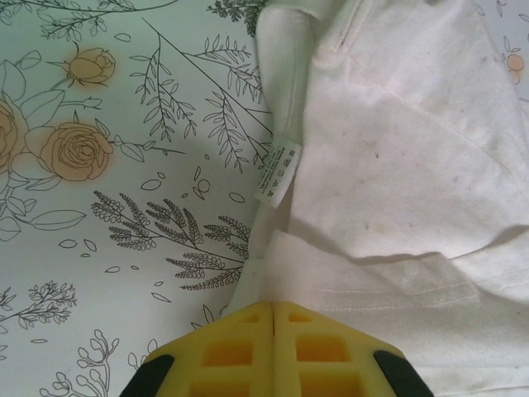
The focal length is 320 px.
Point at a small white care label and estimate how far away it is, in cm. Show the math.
Location: (278, 172)
Opposite edges: (265, 203), (289, 141)
Apparent size = sqrt((289 - 265)^2 + (203 - 141)^2) = 66 px
Actual size: about 3.1 cm
Depth = focal length * actual size / apparent size = 320 * 3.1 / 66 = 15.0 cm
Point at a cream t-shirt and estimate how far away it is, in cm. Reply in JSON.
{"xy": [397, 149], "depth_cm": 16.7}
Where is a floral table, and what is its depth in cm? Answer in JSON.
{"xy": [99, 207], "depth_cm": 14.1}
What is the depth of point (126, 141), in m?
0.15
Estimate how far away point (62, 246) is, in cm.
13.6
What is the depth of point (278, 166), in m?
0.15
